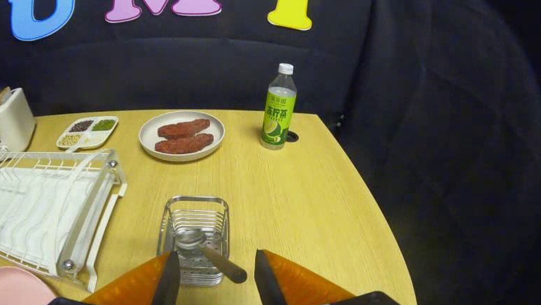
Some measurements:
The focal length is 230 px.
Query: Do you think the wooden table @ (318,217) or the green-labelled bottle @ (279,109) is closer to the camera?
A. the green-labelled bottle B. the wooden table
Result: B. the wooden table
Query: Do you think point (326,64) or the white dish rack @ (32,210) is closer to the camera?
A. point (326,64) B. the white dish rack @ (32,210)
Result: B. the white dish rack @ (32,210)
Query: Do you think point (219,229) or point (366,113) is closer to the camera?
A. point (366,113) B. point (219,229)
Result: B. point (219,229)
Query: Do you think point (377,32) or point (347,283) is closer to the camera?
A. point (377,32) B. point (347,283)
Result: B. point (347,283)
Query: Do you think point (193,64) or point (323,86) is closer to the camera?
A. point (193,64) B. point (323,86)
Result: A. point (193,64)
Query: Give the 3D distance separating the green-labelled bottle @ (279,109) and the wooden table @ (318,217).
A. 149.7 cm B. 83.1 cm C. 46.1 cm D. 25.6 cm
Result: D. 25.6 cm
